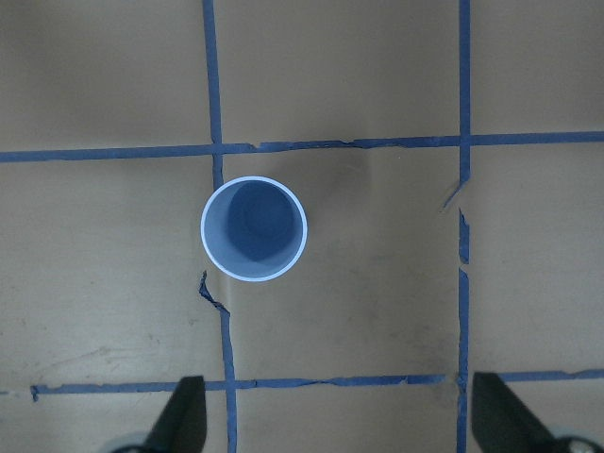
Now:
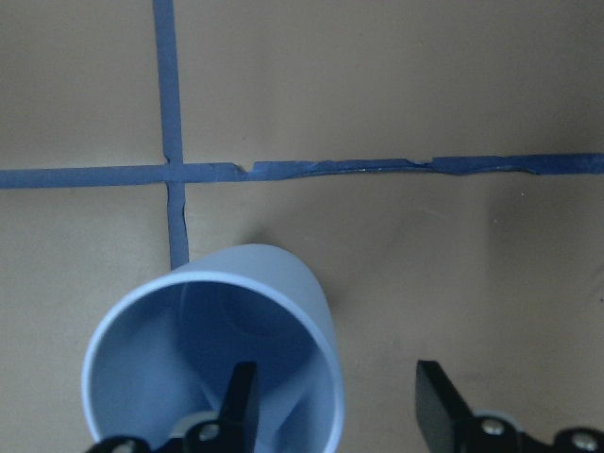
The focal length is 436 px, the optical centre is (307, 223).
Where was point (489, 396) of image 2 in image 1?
[387, 268]
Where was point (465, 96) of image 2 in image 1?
[368, 108]
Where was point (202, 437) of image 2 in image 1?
on the gripper
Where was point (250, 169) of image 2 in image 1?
[258, 146]
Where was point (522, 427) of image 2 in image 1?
[406, 285]
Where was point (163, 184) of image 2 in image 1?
[211, 155]
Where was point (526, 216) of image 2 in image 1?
[401, 169]
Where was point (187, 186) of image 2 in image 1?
[224, 156]
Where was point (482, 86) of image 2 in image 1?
[377, 103]
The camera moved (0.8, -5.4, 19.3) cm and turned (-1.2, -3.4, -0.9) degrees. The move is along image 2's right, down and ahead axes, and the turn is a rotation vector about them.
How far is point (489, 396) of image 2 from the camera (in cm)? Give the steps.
Same point in image 1: (387, 268)
Lens distortion: small
With the camera's turn undone = (387, 268) rotated by (1.2, 3.4, 0.9) degrees = (413, 261)
Shift in y = 261 − 396 = -135 px
Pixels from centre = 261 − 223 = 38 px
Depth = (focal length × move down − pixels from centre × move ahead) ÷ shift = (436 × (-5.4) − 38 × 19.3) ÷ (-135) = (-2354.4 − 733.4) ÷ (-135) = -3087.8 ÷ (-135) = 22.9 cm
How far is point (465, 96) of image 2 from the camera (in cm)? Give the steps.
Same point in image 1: (368, 108)
Lens distortion: small
With the camera's turn undone = (368, 108) rotated by (1.2, 3.4, 0.9) degrees = (397, 98)
Shift in x = 397 − 465 = -68 px
Pixels from centre = 397 − 307 = 90 px
Depth = (focal length × move right − pixels from centre × move ahead) ÷ shift = (436 × 0.8 − 90 × 19.3) ÷ (-68) = (348.8 − 1737) ÷ (-68) = -1388.2 ÷ (-68) = 20.4 cm
